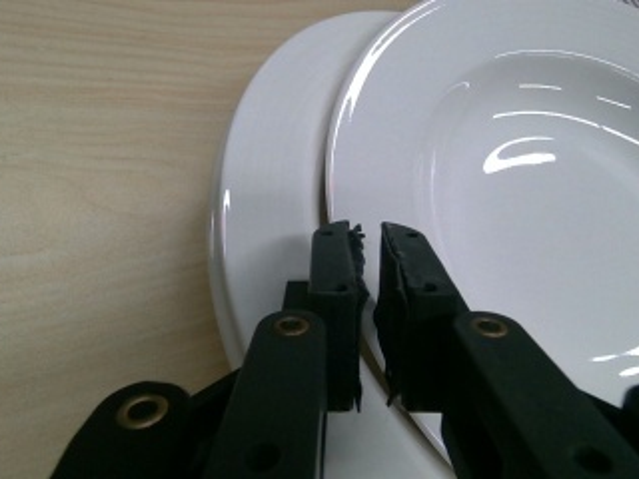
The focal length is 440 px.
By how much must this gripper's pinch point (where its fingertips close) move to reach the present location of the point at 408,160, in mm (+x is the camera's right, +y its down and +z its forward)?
(16, -33, 25)

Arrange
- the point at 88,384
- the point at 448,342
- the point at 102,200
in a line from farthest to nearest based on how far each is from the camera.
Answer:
1. the point at 102,200
2. the point at 88,384
3. the point at 448,342

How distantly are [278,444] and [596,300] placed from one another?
165mm

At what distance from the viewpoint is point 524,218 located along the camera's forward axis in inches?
6.79

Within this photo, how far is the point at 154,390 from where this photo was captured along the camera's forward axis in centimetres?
6.2

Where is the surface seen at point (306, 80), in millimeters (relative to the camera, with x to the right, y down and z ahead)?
(-4, -46, 127)

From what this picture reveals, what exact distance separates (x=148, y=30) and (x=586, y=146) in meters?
0.19

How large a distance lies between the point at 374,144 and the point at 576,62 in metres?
0.11

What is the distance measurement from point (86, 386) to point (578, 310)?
17.0 centimetres

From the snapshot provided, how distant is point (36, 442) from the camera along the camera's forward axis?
0.11 meters

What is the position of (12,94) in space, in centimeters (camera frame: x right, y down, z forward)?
(-9.9, -4.7, 14.2)

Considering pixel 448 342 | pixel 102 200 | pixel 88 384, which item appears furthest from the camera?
pixel 102 200

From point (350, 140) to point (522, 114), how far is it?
101mm

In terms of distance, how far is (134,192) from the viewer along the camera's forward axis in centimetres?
14.4

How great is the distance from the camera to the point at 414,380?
0.250 ft

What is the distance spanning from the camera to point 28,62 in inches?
5.86

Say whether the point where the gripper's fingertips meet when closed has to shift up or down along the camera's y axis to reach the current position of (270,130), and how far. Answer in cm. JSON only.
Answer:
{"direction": "up", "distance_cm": 3.5}

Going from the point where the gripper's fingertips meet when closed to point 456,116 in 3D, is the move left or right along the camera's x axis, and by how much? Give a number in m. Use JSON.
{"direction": "right", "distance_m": 0.042}

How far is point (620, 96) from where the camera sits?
18.2 cm

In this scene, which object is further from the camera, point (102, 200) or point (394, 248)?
point (102, 200)

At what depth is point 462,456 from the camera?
6.8 centimetres

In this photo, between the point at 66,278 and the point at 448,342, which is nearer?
the point at 448,342

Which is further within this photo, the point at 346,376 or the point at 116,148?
the point at 116,148

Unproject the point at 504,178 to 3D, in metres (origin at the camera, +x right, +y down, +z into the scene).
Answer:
(0.076, -0.025, 0.175)

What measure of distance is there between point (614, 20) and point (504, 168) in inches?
3.19

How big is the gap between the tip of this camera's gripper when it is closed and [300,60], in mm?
67

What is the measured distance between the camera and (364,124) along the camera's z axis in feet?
0.42
